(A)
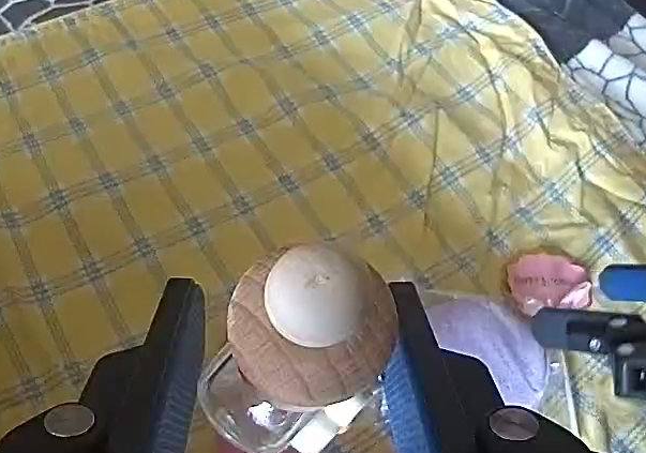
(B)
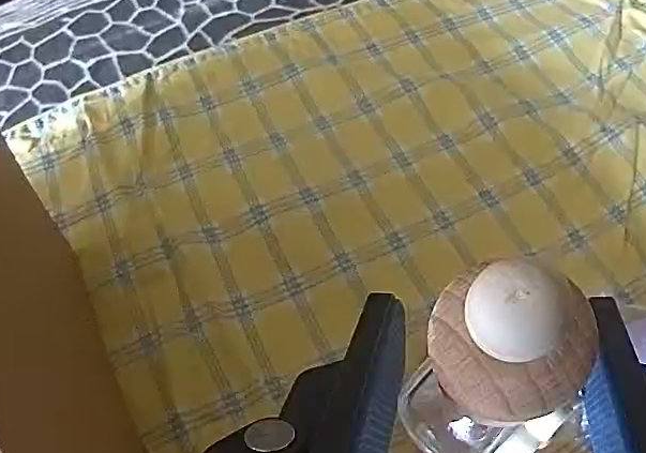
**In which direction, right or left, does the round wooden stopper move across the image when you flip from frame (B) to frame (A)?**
Left.

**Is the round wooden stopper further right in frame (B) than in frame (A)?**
Yes.

